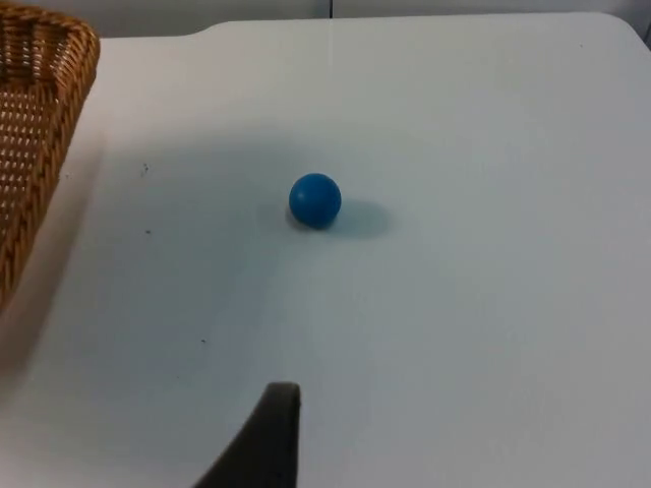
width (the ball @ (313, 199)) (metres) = 0.041
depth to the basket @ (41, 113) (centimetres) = 50.7
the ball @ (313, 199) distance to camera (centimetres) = 46.6
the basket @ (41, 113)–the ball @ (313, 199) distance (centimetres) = 23.7
